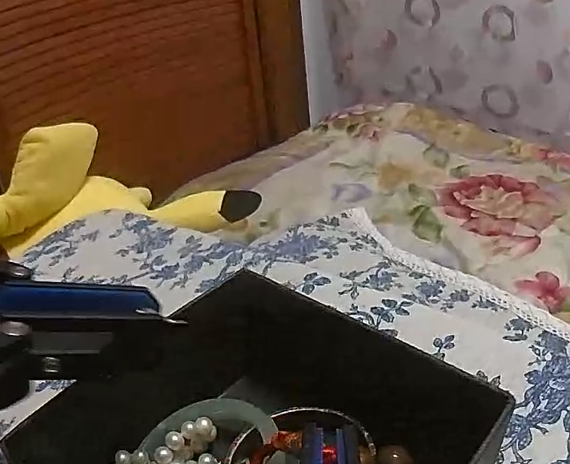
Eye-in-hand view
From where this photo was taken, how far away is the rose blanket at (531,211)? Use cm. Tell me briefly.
Maybe 90.7 cm.
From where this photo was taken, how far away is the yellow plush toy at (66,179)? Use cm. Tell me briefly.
Maybe 61.8 cm.
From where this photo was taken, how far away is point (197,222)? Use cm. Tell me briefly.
Maybe 68.3 cm.
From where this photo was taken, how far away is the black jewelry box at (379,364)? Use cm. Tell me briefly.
Maybe 17.1 cm.
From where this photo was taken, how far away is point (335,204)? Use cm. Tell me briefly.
Maybe 95.2 cm.
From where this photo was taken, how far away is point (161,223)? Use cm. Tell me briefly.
Maybe 39.8 cm.
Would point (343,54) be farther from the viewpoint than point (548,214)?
yes
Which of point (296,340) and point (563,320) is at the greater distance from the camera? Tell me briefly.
Point (563,320).
